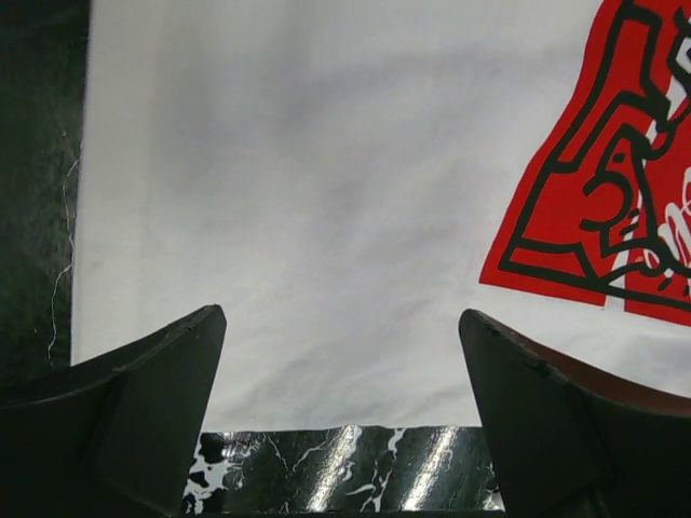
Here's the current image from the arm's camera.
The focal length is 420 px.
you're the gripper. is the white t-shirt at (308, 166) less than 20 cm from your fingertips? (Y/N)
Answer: Y
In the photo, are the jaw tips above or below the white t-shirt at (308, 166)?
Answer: below
